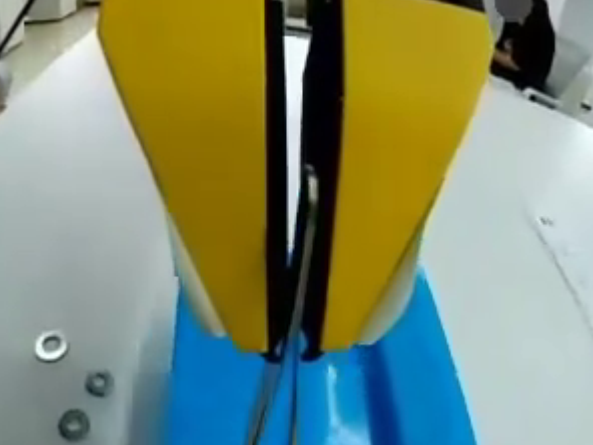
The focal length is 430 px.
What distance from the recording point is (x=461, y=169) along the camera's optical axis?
0.443m

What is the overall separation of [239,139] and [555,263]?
0.400 meters

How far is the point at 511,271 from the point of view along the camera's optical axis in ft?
1.064

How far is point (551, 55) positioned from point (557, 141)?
153.1cm

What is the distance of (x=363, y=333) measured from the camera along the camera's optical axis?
0.054 metres

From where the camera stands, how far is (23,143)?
13.27 inches

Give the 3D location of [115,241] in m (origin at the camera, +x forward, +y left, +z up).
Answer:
(0.263, 0.120, -0.010)

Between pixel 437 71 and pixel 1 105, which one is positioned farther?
pixel 1 105

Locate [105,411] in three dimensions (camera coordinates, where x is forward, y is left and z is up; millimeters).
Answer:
(174, 92, -89)

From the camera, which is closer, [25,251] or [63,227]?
[25,251]

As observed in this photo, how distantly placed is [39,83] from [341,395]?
0.502 m

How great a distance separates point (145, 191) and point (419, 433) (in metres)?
0.251

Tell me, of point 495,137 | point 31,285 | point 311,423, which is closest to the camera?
point 311,423

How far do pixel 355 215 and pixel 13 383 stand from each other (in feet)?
0.690

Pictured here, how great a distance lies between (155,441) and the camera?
0.168m

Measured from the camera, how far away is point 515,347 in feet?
0.854

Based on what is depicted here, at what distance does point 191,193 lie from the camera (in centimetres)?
4.8

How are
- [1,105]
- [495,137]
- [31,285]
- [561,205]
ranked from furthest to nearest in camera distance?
[1,105]
[495,137]
[561,205]
[31,285]

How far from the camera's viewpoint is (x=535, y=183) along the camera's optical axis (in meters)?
0.473

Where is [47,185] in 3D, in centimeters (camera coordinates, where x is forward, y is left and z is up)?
(29.5, 19.6, 3.6)

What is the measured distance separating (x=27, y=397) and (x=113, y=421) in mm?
49

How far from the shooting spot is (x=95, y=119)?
15.17 inches

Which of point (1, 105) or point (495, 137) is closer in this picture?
point (495, 137)
